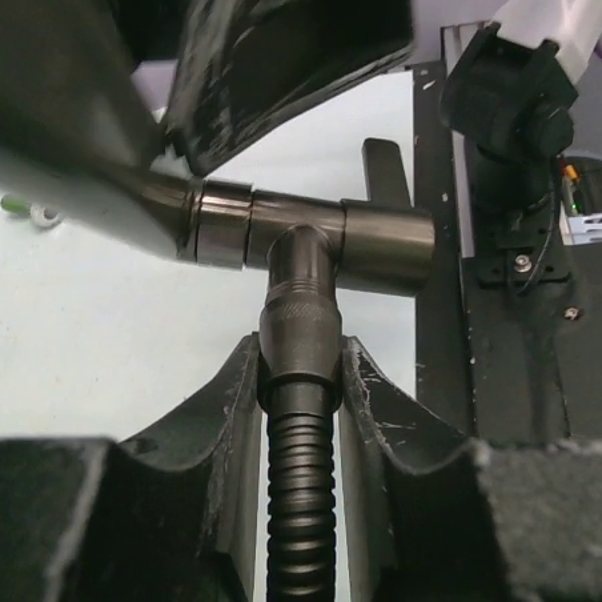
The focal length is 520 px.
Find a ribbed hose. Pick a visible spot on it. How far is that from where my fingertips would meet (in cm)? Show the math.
Where the fingertips would meet: pixel (301, 348), depth: about 14.9 cm
Ribbed hose: pixel (301, 502), depth: about 11.0 cm
Ahead = object depth - fingertip depth = 11.0 - 14.9 = -3.9 cm
Right of the fingertips: about 0.0 cm
Down from the fingertips: about 2.8 cm
Total distance = sqrt(ahead^2 + right^2 + down^2) = sqrt((-3.9)^2 + 0.0^2 + 2.8^2) = 4.8 cm
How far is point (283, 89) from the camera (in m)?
0.123
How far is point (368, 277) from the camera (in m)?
0.167
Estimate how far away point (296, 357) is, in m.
0.126
